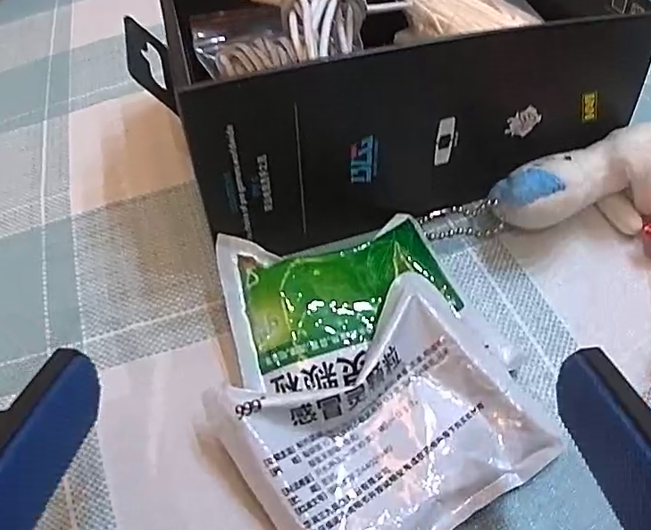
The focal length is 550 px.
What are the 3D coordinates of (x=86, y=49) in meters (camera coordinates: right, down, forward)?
(-0.145, -0.125, 0.289)

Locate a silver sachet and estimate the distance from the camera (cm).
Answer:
(388, 440), 13.8 cm

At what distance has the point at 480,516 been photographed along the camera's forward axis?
13.4 centimetres

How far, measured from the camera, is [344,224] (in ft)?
0.614

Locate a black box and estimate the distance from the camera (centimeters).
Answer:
[423, 127], 16.5 centimeters

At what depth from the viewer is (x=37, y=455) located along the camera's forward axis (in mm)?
85

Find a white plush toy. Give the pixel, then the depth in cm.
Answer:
(611, 180), 17.8 cm

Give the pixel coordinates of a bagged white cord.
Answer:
(468, 6)

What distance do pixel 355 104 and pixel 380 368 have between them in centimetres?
7.3

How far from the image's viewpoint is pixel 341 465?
13.2 cm

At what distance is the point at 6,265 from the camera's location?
189mm

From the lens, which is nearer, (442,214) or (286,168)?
(286,168)

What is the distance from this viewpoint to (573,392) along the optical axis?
106mm

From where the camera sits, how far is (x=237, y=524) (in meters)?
0.135

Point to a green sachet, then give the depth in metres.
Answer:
[334,288], 0.161 metres

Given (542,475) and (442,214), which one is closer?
(542,475)

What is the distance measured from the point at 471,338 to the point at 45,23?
0.341 m

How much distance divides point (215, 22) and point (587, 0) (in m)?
0.166

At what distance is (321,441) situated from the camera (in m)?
0.135

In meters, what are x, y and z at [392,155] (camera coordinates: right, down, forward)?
(0.021, -0.034, 0.170)

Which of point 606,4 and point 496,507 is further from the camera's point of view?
point 606,4

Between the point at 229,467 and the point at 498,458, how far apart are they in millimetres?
73
